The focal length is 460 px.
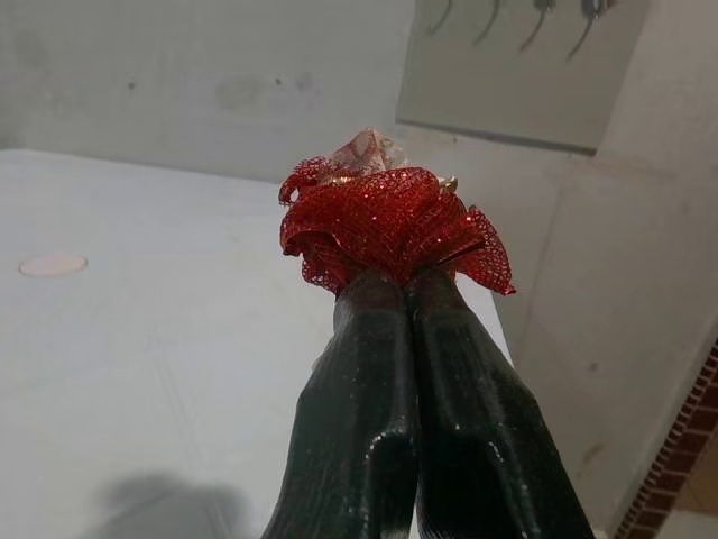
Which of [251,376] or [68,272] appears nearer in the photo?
[251,376]

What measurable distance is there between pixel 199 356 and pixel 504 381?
264 mm

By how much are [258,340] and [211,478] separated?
0.384ft

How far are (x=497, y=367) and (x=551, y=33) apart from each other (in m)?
0.712

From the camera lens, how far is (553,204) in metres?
0.730

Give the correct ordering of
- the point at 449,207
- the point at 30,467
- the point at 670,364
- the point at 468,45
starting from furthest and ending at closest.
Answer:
the point at 670,364
the point at 468,45
the point at 30,467
the point at 449,207

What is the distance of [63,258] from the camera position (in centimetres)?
40.5

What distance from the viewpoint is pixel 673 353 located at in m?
0.798

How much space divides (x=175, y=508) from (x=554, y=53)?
0.706m

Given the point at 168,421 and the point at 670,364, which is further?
the point at 670,364

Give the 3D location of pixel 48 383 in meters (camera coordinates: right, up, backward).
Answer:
(-0.176, -0.067, -0.256)

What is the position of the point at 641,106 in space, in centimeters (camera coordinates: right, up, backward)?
(41.1, 23.3, -65.7)

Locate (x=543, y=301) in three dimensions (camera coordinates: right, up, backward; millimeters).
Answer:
(322, -62, -790)

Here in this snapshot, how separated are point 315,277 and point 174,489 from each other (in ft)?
0.494

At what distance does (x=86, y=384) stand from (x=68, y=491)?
0.074m

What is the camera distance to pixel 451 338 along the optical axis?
0.070 metres

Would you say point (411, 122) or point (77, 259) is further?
point (411, 122)

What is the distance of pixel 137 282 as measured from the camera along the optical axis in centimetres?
38.0

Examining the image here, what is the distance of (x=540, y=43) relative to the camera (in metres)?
0.643

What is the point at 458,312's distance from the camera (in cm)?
7.7

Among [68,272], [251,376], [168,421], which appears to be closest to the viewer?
[168,421]

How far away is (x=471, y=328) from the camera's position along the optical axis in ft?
0.239

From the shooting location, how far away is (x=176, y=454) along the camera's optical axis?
0.222 meters
